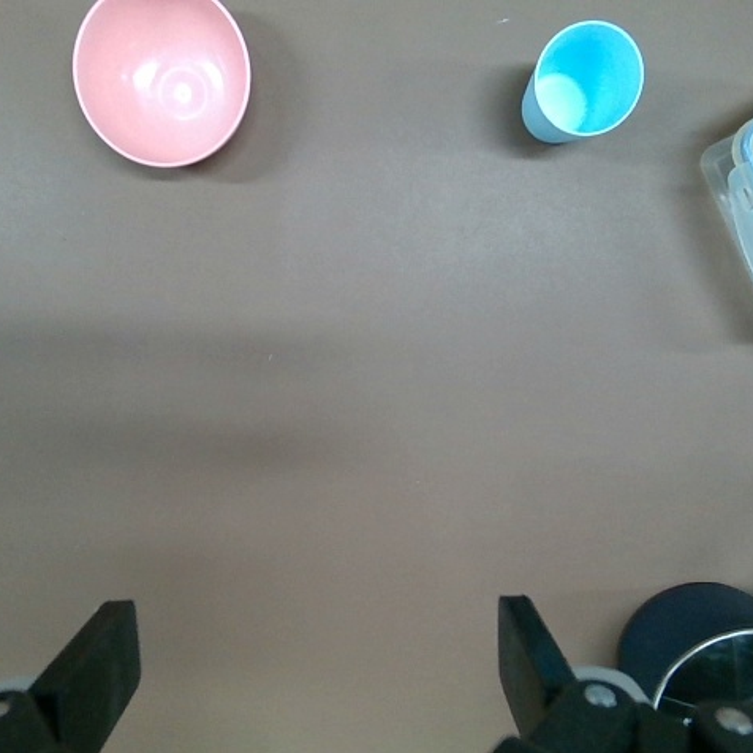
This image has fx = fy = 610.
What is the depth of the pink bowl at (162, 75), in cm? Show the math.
Actual size ≈ 13.1 cm
Edge pixels: (75, 83), (249, 83)
Apparent size = 249 − 75 = 174 px
Distance = focal length × actual size / apparent size = 610 × 13.1 / 174 = 45.9 cm
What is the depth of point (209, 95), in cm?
49.2
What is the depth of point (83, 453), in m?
0.566
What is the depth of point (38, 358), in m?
0.549
